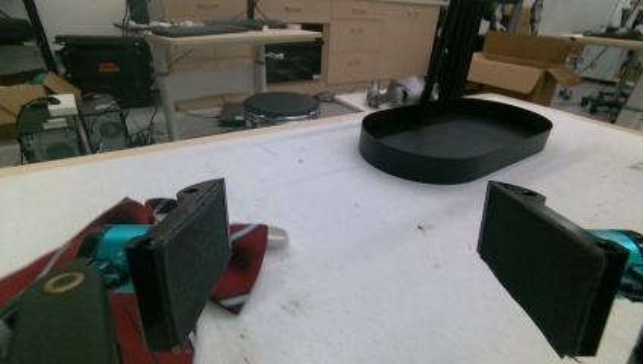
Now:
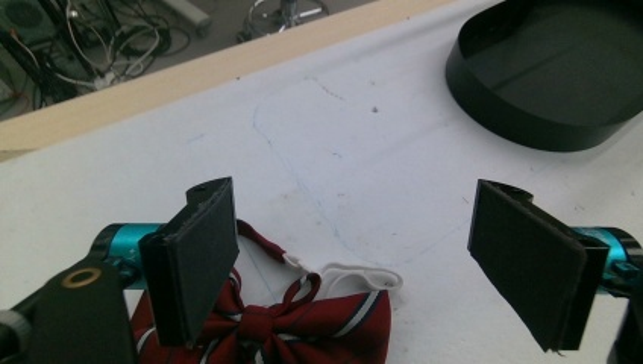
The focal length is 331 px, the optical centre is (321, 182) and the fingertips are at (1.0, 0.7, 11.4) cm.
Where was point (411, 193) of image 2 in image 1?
[315, 200]
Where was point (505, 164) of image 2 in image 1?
[394, 188]
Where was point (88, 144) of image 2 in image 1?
[78, 168]
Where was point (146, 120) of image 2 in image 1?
[127, 159]
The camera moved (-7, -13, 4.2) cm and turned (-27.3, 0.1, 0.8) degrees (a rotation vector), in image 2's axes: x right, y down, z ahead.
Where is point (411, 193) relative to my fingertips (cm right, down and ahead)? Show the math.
In image 1: (315, 200)
Lens distortion: small
Corrected for the turn = (315, 200) rotated by (27.3, -0.1, -0.8) degrees = (313, 33)
Disparity in y = 33 - 193 = -160 px
Pixels from centre = 33 - 182 = -149 px
Depth = (focal length * move down - pixels from centre * move ahead) / disparity = (331 * (-13) - (-149) * 4.2) / (-160) = (-4303 - (-625.8)) / (-160) = -3677.2 / (-160) = 23.0 cm
Right of the camera = (x - centre x) * depth / focal length = (411 - 321) * 23.0 / 331 = 6.3 cm
Down from the camera = (y - centre y) * depth / focal length = (193 - 182) * 23.0 / 331 = 0.8 cm
Offset = (right, down, depth) - fingertips = (6.3, 0.8, 23.0) - (1.0, 0.7, 11.4) = (5.3, 0.1, 11.6) cm
Between the fingers? no
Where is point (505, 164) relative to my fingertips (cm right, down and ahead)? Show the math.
In image 1: (394, 188)
Lens distortion: small
Corrected for the turn = (394, 188) rotated by (27.3, -0.1, -0.8) degrees = (401, 18)
Disparity in y = 18 - 164 = -146 px
Pixels from centre = 18 - 182 = -164 px
Depth = (focal length * move down - pixels from centre * move ahead) / disparity = (331 * (-13) - (-164) * 4.2) / (-146) = (-4303 - (-688.8)) / (-146) = -3614.2 / (-146) = 24.8 cm
Right of the camera: about 14.0 cm
Down from the camera: about -1.3 cm
Offset = (right, down, depth) - fingertips = (14.0, -1.3, 24.8) - (1.0, 0.7, 11.4) = (13.0, -2.0, 13.4) cm
Between the fingers? no
